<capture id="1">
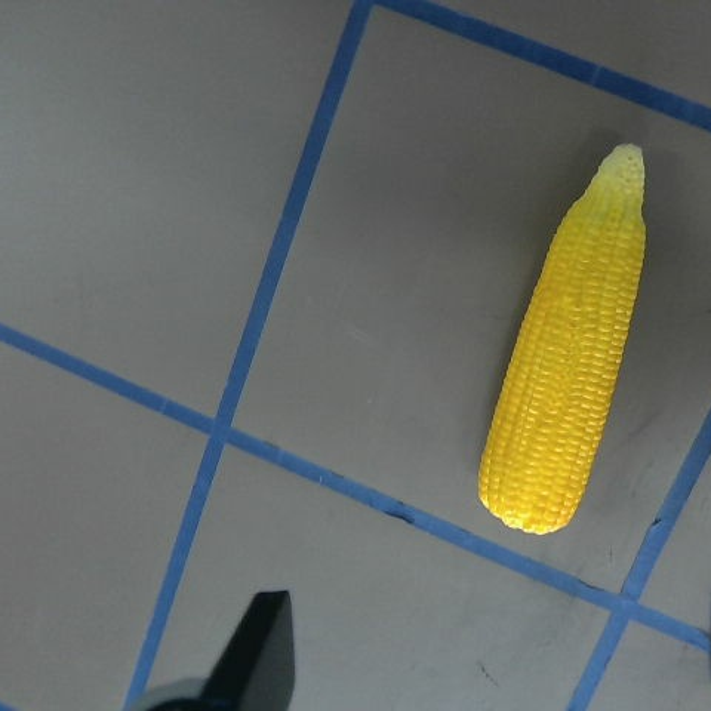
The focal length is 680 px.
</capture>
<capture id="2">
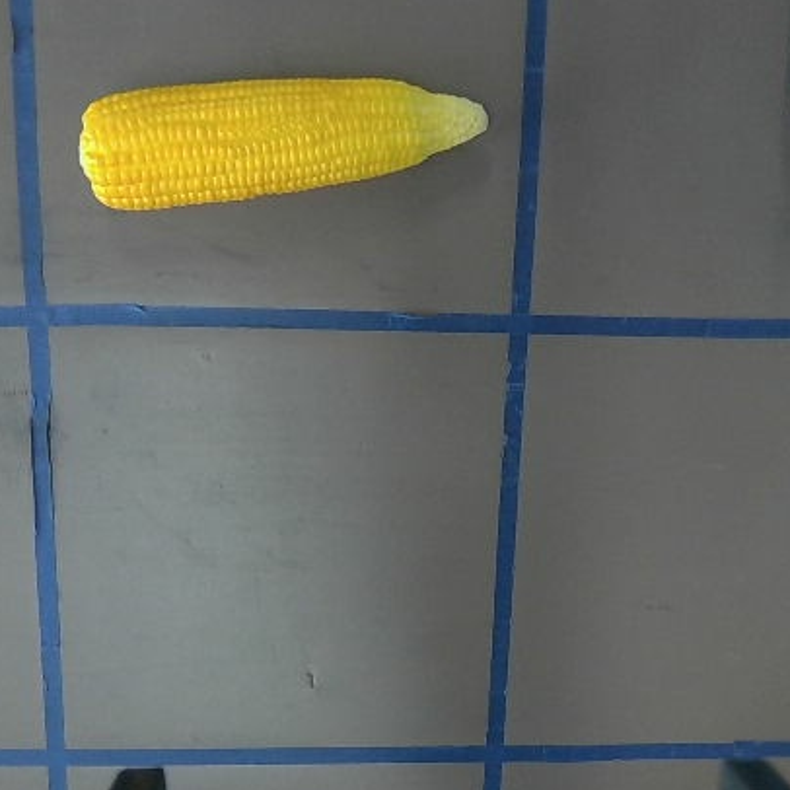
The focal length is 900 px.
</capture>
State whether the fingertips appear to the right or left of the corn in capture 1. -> Left
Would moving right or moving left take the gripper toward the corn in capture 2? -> Left
